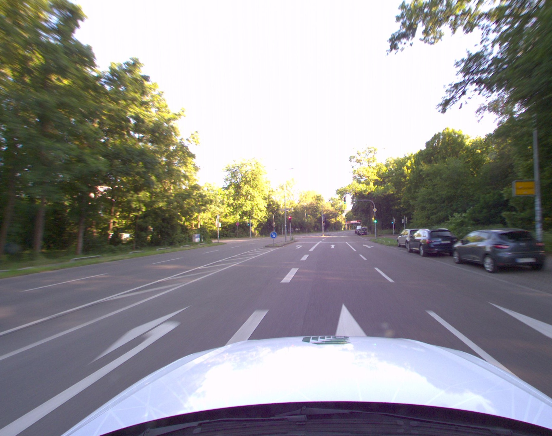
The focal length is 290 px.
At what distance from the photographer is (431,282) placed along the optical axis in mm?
7366

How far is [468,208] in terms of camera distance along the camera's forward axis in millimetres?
19656

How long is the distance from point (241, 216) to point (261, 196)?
20.6 ft

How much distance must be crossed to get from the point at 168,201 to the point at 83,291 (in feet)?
64.6

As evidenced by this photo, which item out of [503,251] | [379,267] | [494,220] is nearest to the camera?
[503,251]

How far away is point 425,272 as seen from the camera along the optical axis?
9153mm

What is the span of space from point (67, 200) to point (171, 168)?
43.1 ft

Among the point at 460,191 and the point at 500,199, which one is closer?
the point at 500,199

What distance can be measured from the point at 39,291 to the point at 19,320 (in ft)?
11.0

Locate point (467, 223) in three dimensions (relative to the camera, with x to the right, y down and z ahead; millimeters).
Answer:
(14085, 376, 19064)

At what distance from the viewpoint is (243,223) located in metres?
56.5

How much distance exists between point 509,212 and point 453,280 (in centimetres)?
1183

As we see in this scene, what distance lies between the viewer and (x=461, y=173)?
26.6m

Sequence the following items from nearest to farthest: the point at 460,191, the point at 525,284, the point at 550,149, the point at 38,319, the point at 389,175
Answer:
the point at 38,319 < the point at 525,284 < the point at 550,149 < the point at 460,191 < the point at 389,175

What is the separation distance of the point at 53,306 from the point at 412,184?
4179cm

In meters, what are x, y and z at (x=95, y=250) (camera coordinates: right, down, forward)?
(-13.08, 2.40, 23.64)

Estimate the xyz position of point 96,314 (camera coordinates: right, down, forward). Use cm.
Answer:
(-332, 181, 598)

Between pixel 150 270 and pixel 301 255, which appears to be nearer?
pixel 150 270

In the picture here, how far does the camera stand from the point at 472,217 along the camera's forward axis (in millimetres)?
18343

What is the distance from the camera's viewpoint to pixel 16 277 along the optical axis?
38.7 ft

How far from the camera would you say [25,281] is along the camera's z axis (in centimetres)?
1082

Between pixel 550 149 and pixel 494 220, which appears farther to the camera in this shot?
pixel 494 220

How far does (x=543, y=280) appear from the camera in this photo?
665 centimetres
